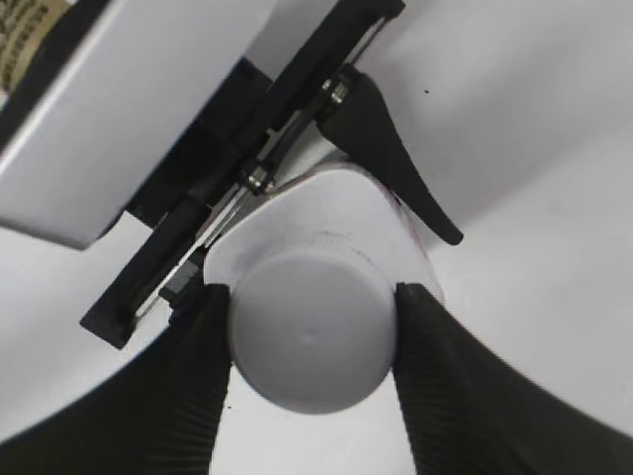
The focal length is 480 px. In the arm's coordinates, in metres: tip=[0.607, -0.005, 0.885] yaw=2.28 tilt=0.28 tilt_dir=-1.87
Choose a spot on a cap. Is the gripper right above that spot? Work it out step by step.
Cap: at (309, 341)
Spot straight below the gripper: (314, 320)
Error right in the image ≈ 0.001 m
Error up in the image ≈ 0.003 m
Image right, in the arm's axes = (cos(yaw), sin(yaw)) = (cos(2.28), sin(2.28)) = (-0.651, 0.759)
Image up, in the arm's axes = (-sin(yaw), cos(yaw)) = (-0.759, -0.651)
Move = error right · image right + error up · image up = 0.001 · (-0.651, 0.759) + 0.003 · (-0.759, -0.651) = (-0.003, -0.001) m
New position = tip + move = (0.607, -0.005) + (-0.003, -0.001) = (0.604, -0.006) m
Distance to move = √((-0.003)² + (-0.001)²) = 0.003 m
Lined up (within 0.02 m)? 0.003 < 0.02, so yes
